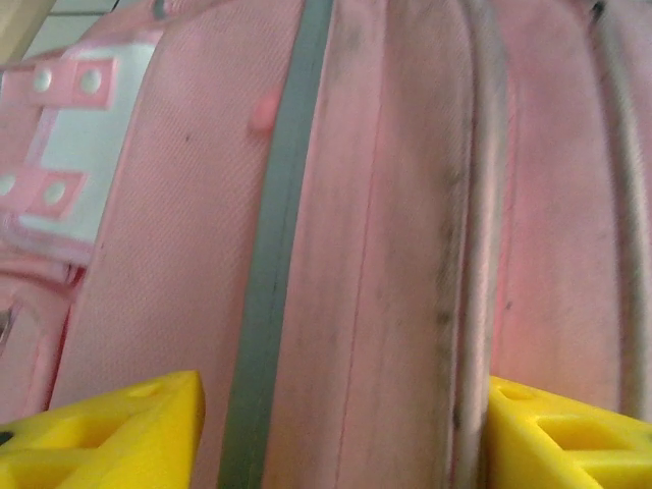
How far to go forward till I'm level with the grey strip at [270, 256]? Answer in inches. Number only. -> 1.3
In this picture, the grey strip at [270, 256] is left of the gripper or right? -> left
